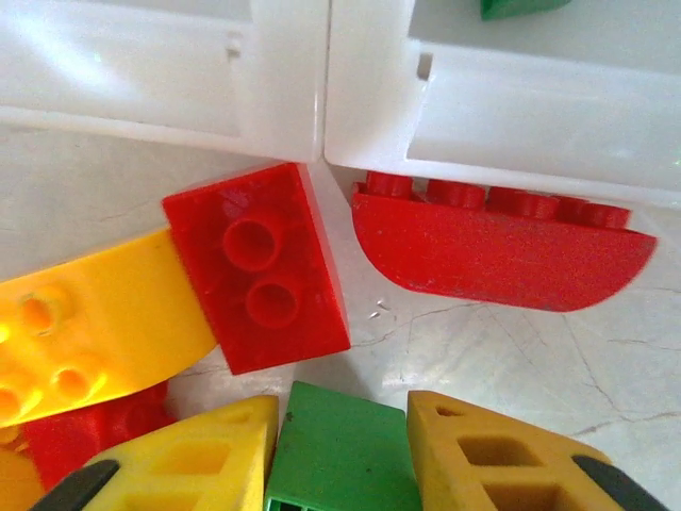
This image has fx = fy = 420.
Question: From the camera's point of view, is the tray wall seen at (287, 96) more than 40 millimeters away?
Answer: Yes.

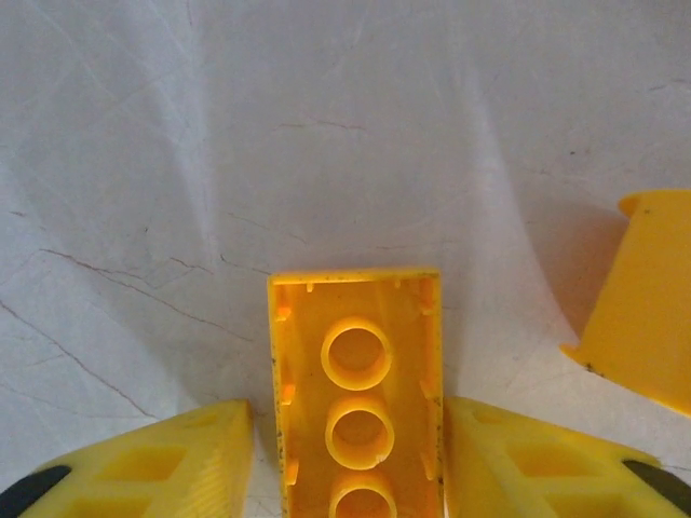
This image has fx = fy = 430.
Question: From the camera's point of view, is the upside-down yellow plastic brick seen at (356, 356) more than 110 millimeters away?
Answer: No.

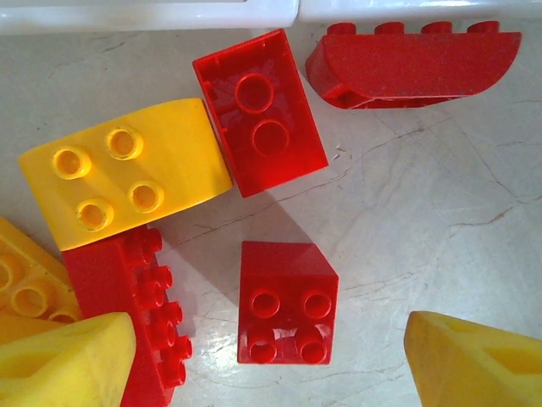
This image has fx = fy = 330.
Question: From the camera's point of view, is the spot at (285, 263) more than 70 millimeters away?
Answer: Yes.

